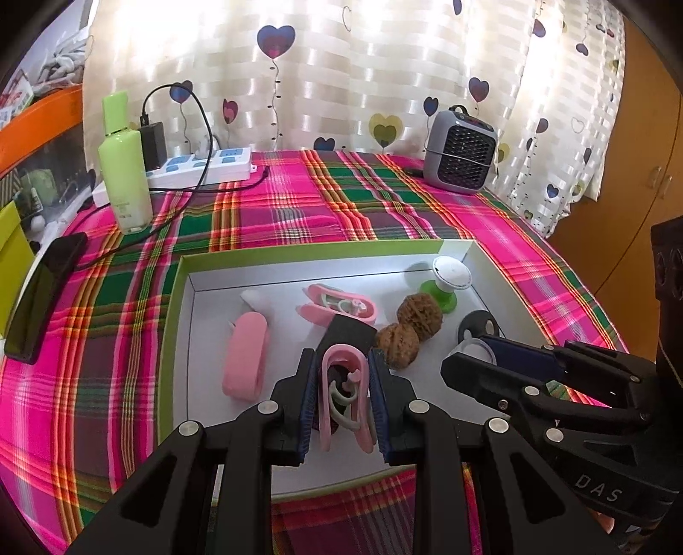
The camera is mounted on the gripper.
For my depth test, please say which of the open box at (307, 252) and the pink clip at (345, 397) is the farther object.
open box
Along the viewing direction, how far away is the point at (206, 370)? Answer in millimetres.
138
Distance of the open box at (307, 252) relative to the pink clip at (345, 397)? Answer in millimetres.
102
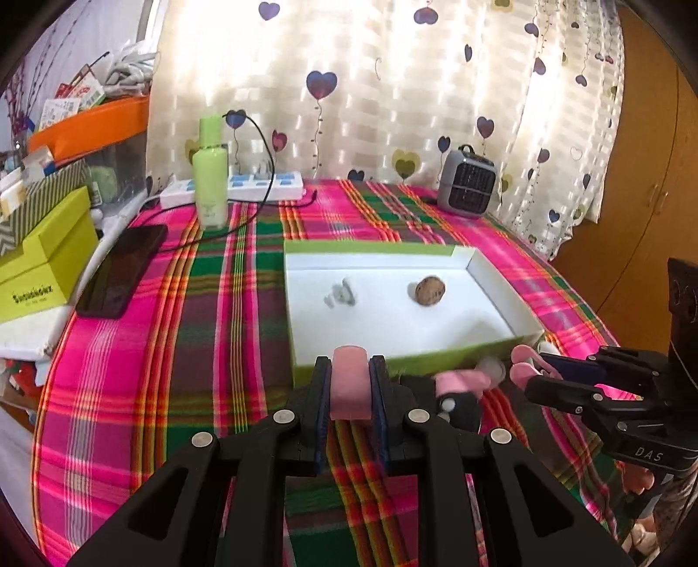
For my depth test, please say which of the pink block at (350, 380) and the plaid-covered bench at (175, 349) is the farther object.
plaid-covered bench
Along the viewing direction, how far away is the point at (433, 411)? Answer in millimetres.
162
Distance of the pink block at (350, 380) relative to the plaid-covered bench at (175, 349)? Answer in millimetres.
162
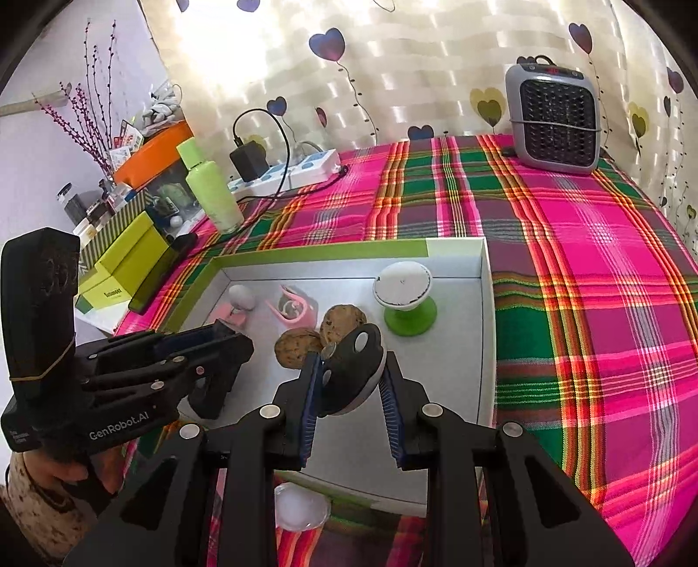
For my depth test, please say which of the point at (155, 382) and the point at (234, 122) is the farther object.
point at (234, 122)
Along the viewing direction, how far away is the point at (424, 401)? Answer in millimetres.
85
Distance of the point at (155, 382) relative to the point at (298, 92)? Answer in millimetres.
526
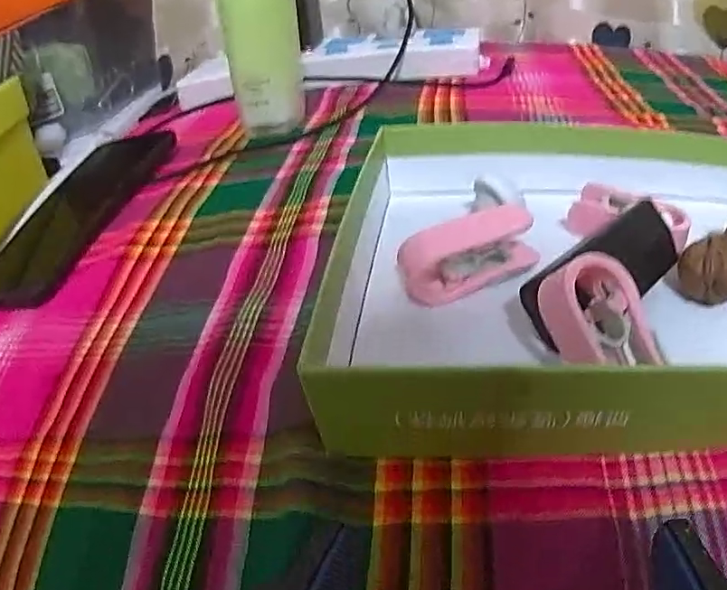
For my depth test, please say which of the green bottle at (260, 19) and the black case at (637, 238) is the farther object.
green bottle
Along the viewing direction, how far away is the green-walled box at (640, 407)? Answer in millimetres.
120
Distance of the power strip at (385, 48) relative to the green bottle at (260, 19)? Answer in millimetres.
129
